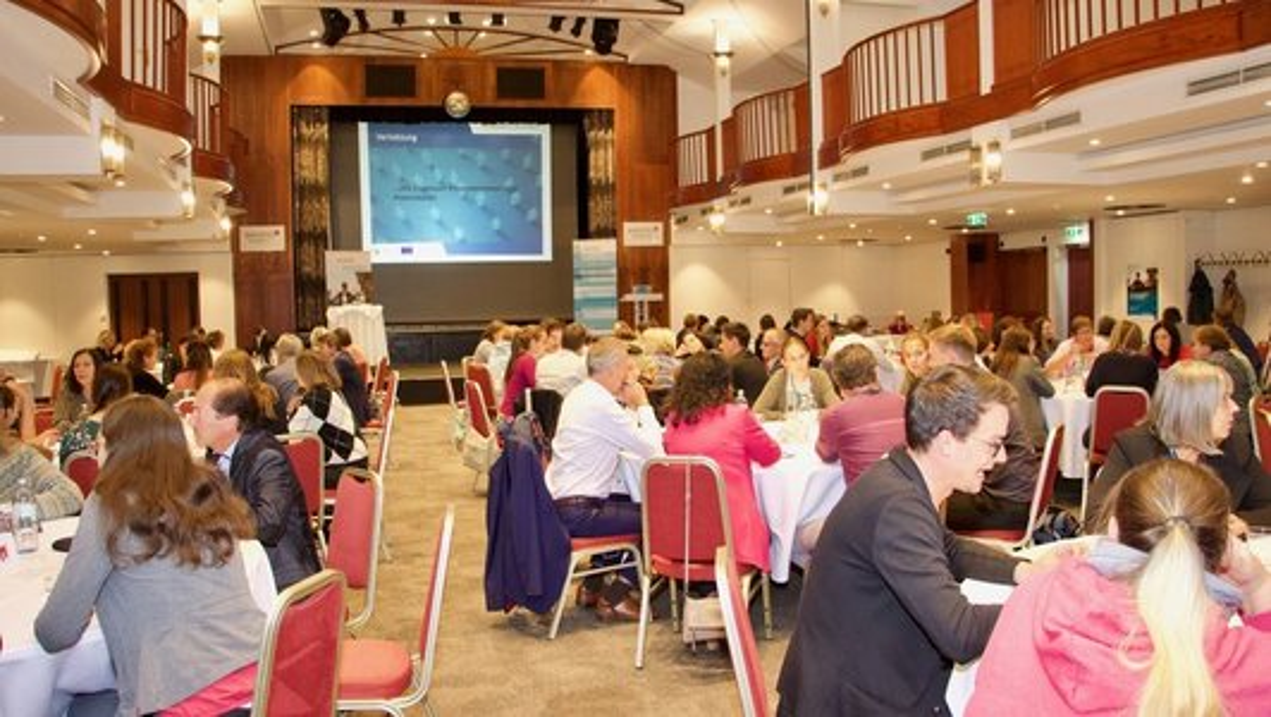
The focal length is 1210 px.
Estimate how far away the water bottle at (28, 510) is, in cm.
386.5
